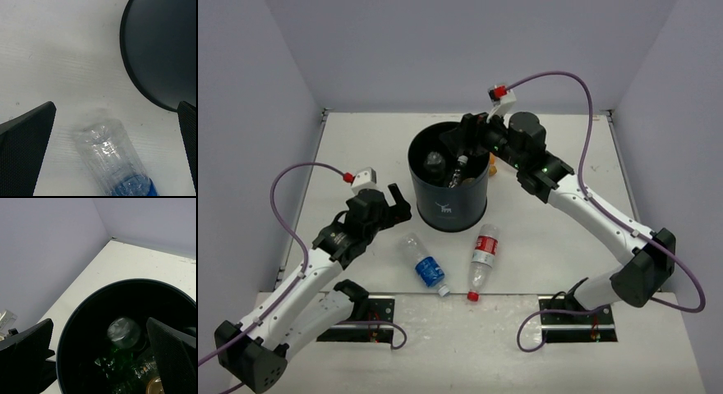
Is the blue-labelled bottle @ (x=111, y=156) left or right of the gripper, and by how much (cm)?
1.1 centimetres to the left
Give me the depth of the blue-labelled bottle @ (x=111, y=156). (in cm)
29.7 centimetres
